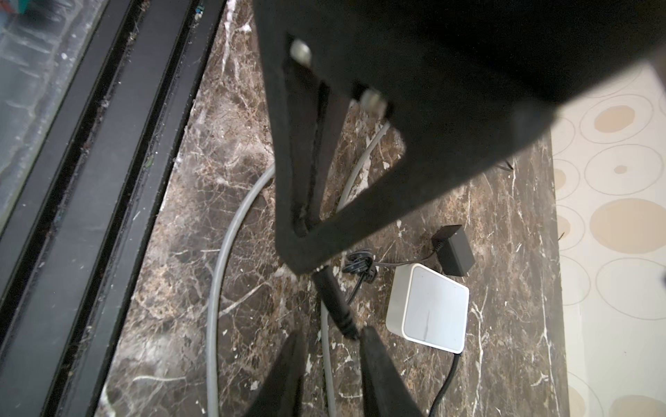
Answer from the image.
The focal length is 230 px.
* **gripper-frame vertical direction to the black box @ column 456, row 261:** Down.
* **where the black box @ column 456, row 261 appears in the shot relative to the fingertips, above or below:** Above.
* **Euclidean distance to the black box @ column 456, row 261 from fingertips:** 9.2 in.
